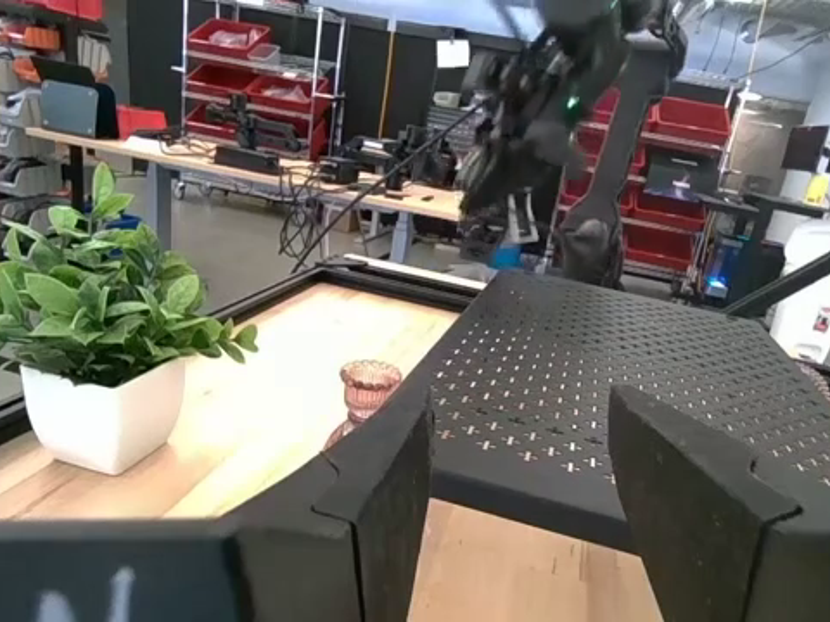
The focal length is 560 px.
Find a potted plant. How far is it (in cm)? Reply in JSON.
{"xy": [82, 308], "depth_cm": 29.6}
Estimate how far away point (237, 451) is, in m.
0.40
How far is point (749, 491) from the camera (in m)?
0.07
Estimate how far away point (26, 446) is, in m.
0.36
